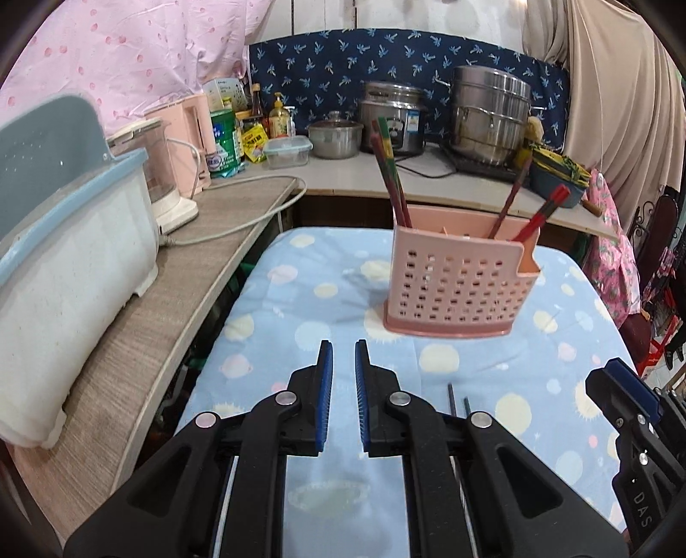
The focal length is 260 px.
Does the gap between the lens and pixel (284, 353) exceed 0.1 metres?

Yes.

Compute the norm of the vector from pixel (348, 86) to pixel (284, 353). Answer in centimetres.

108.2 centimetres.

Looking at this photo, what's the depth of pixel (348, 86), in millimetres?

902 millimetres.

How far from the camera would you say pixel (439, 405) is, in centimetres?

24.7 centimetres.

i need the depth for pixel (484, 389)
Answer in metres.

0.254 metres.

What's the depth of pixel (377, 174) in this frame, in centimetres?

68.0 centimetres.

